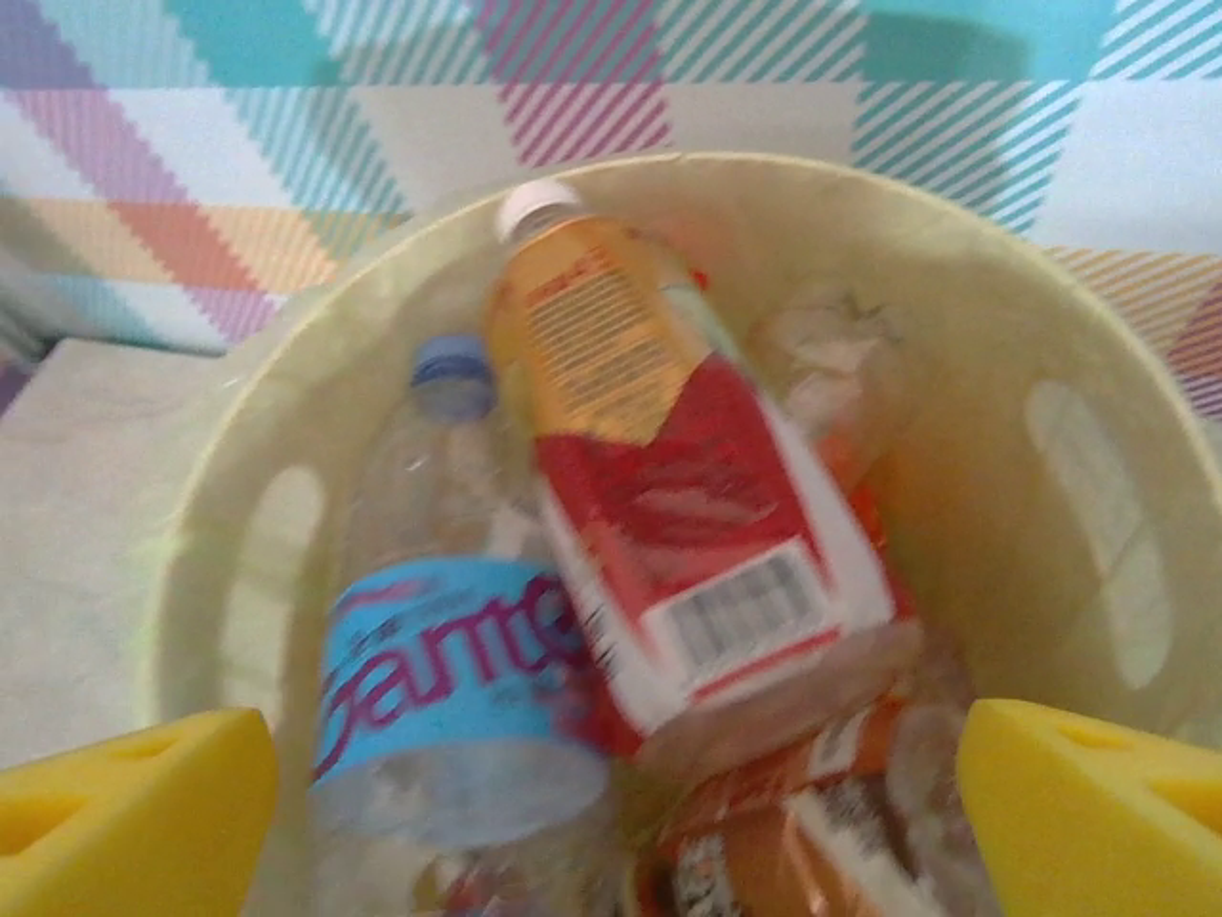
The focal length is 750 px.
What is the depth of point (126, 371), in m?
0.70
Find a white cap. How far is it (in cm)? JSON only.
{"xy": [527, 199], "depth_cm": 24.5}
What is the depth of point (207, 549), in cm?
22.0
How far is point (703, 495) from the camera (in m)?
0.16
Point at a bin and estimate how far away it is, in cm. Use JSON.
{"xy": [1051, 488], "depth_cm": 21.6}
